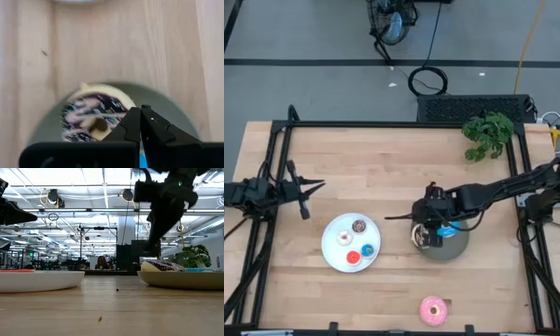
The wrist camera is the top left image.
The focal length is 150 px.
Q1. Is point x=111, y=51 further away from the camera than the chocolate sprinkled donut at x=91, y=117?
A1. yes

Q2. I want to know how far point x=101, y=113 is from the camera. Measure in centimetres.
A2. The depth is 14.1 cm.

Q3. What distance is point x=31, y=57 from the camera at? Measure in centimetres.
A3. It's 19.7 cm away.

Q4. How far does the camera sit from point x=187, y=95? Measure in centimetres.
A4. I'd estimate 18.2 cm.

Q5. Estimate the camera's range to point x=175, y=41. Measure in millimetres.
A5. It's 189 mm away.

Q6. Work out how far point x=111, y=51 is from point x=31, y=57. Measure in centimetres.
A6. ~10.1 cm

